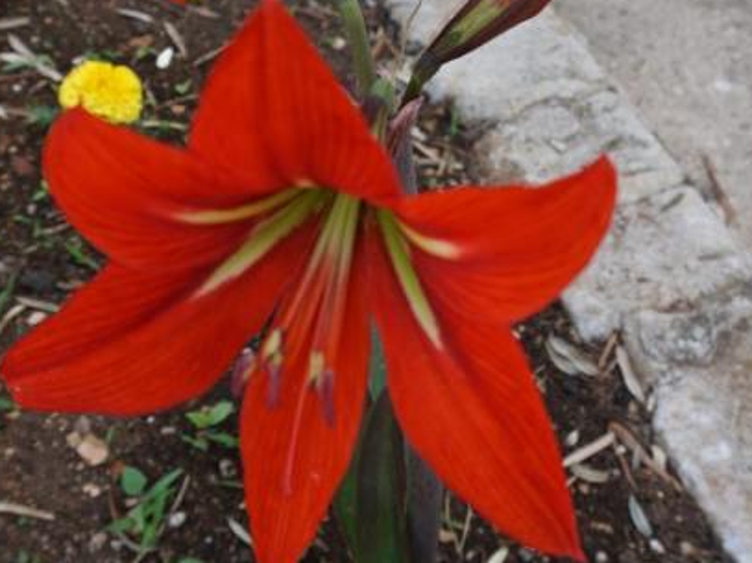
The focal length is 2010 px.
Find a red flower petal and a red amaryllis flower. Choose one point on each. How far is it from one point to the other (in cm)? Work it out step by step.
Red flower petal: pixel (475, 416), depth ≈ 48.0 cm
Red amaryllis flower: pixel (313, 292), depth ≈ 49.8 cm
Gap across the image ≈ 4.8 cm
Depth gap = 49.8 - 48.0 = 1.8 cm
Distance = √(gap across the image² + depth gap²) = √(4.8² + 1.8²) = 5.1 cm
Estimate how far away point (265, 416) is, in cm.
49.9
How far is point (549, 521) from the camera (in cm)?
47.6
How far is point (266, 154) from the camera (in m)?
0.47
